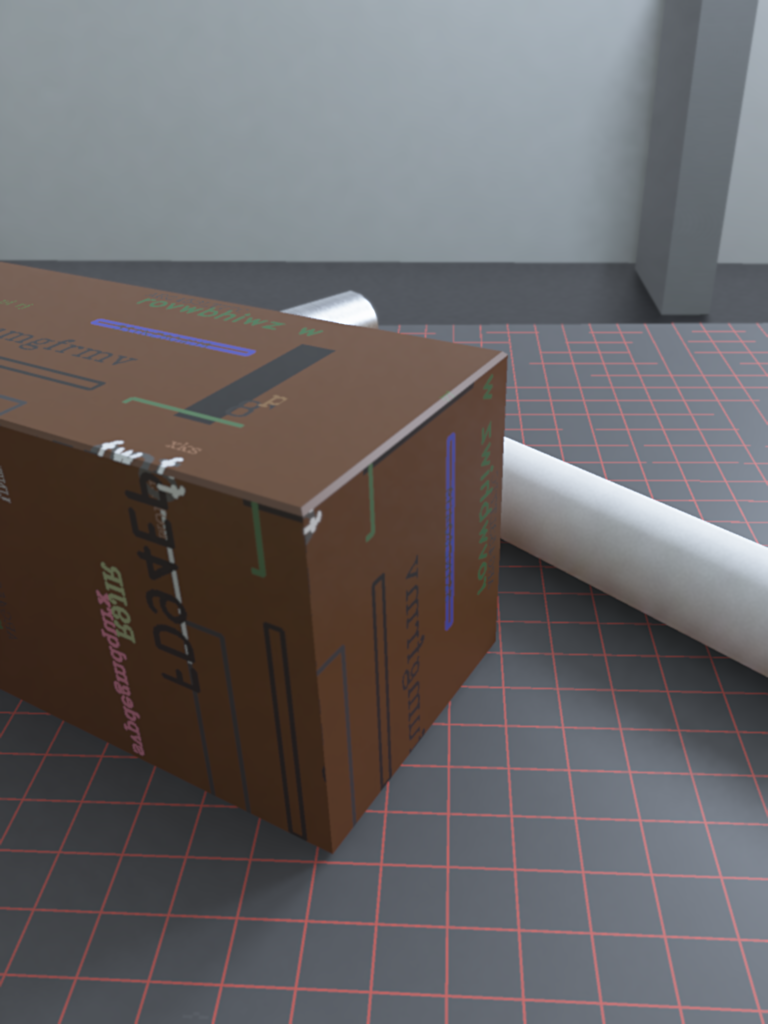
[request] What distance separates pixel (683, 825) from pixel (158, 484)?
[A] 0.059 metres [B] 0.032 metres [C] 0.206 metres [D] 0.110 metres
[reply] [D] 0.110 metres
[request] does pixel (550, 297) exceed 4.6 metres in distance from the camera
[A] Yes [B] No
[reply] [B] No
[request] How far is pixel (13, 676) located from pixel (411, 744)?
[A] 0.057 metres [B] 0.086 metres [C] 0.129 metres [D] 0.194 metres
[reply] [B] 0.086 metres
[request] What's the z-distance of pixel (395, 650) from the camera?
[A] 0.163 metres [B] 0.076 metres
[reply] [A] 0.163 metres
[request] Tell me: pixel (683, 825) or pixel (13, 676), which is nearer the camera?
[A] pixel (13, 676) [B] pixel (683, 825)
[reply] [B] pixel (683, 825)
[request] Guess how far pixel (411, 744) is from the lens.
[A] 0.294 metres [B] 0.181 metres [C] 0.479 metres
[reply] [B] 0.181 metres
